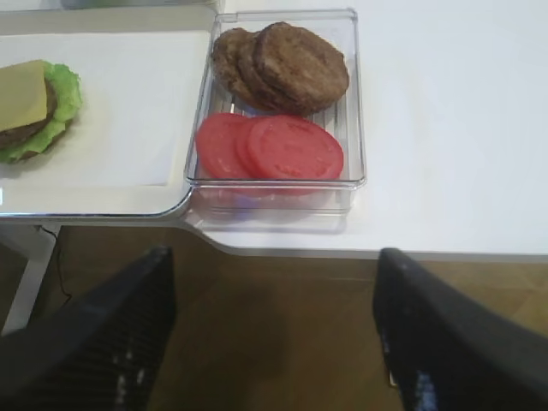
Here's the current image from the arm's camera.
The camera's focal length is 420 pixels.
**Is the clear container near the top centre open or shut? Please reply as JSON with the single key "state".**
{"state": "open"}

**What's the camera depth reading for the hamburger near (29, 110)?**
0.358 meters

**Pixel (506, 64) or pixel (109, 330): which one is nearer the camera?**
Pixel (109, 330)

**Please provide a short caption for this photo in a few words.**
Burger ingredients on a white table

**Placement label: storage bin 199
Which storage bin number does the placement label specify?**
The placement label specifies storage bin 199.

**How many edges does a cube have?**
A cube has twelve edges.

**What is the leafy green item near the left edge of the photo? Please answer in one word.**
Lettuce

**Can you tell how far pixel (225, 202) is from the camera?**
0.333 meters

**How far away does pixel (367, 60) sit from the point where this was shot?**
0.426 meters

